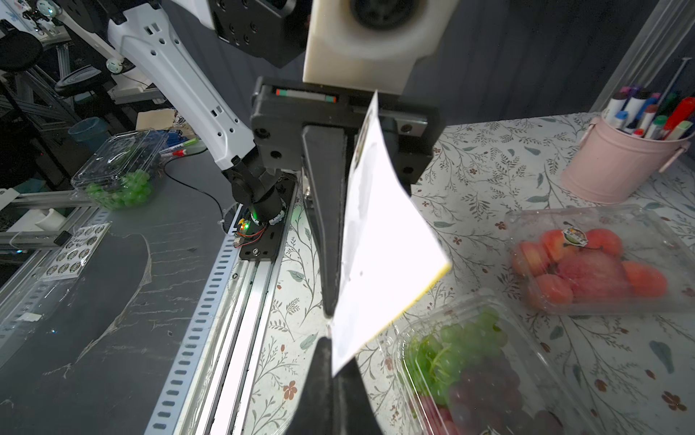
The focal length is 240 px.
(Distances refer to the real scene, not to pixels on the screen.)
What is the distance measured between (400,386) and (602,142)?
1.423 ft

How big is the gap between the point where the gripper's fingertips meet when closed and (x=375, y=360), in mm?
254

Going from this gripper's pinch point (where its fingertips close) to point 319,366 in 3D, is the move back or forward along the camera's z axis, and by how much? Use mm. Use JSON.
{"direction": "back", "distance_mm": 17}

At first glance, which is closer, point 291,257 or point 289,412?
point 289,412

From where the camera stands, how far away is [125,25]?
27.6cm

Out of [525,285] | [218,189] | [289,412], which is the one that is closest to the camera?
[289,412]

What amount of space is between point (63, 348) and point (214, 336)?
0.255 meters

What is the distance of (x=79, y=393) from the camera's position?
0.343 metres

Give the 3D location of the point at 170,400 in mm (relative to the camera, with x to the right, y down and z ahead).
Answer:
(-220, 230, 321)

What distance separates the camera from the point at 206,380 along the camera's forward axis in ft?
1.083

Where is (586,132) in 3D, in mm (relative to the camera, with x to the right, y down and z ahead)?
(393, -118, 381)

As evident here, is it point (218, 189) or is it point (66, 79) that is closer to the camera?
point (218, 189)

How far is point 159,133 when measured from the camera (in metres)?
0.645

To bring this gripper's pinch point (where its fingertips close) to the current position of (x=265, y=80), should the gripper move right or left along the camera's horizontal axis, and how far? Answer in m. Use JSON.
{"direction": "left", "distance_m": 0.036}

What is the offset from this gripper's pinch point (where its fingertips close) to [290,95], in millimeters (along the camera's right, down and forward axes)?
(-23, -104, 23)

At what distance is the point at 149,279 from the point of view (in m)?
0.444

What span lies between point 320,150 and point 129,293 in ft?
1.670

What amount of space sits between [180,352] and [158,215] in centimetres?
32.0

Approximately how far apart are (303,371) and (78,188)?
2.050 ft

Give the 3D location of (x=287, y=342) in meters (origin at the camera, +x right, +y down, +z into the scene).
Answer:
(-0.070, 0.170, 0.346)

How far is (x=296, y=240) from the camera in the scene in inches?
17.79

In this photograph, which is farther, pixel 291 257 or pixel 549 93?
pixel 549 93

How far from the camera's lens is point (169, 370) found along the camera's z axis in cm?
34.4

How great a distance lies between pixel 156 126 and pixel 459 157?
87.2cm

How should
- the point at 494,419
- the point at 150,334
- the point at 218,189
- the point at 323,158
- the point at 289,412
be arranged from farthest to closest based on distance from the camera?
the point at 218,189, the point at 150,334, the point at 289,412, the point at 494,419, the point at 323,158

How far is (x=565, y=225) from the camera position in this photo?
33.5 centimetres

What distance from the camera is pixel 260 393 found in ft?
1.024
